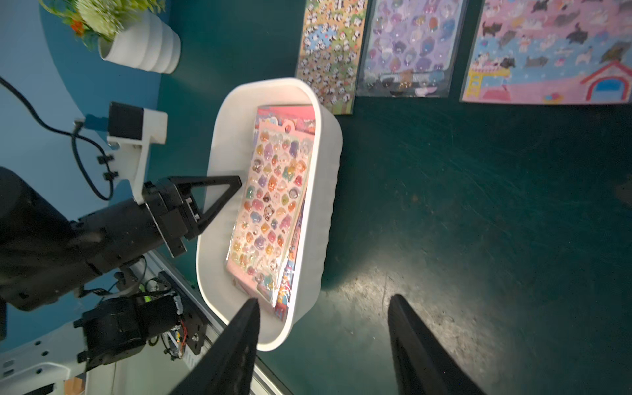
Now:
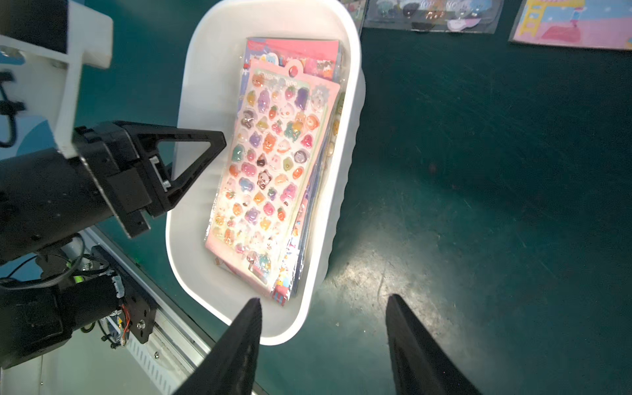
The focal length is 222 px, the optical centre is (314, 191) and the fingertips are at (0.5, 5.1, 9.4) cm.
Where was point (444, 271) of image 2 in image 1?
[432, 282]
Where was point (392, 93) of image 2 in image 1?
[380, 143]
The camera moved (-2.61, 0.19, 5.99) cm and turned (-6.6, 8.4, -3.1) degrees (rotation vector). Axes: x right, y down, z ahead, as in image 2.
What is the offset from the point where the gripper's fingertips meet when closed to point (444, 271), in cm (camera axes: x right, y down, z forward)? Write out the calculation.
Same point in image 1: (432, 282)
Lens distortion: small
Corrected for the turn = (432, 282) rotated by (6.6, -8.4, 3.1) degrees = (386, 254)
Disparity in x = 386 - 444 = -58 px
Pixels from centre = 386 - 314 = 72 px
Depth = (focal length · move right - pixels from centre · move ahead) / disparity = (222 · (-2.61) - 72 · 5.99) / (-58) = (-579.42 - 431.28) / (-58) = -1010.7 / (-58) = 17.4 cm
Right of the camera ≈ 10.2 cm
Down from the camera ≈ 5.9 cm
From the fingertips = (right, down, depth) - fingertips = (10.2, 5.9, 17.4) - (0.5, 5.1, 9.4) = (9.7, 0.8, 8.0) cm
Would closing now pinch that exact spot? no
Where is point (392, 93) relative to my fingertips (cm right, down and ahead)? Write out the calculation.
Same point in image 1: (380, 143)
Lens distortion: small
Corrected for the turn = (380, 143) rotated by (6.6, -8.4, 3.1) degrees = (350, 120)
Disparity in x = 350 - 392 = -42 px
Pixels from centre = 350 - 314 = 36 px
Depth = (focal length · move right - pixels from centre · move ahead) / disparity = (222 · (-2.61) - 36 · 5.99) / (-42) = (-579.42 - 215.64) / (-42) = -795.06 / (-42) = 18.9 cm
Right of the camera ≈ 6.7 cm
Down from the camera ≈ -7.7 cm
From the fingertips = (right, down, depth) - fingertips = (6.7, -7.7, 18.9) - (0.5, 5.1, 9.4) = (6.2, -12.8, 9.5) cm
Would closing now pinch that exact spot? no
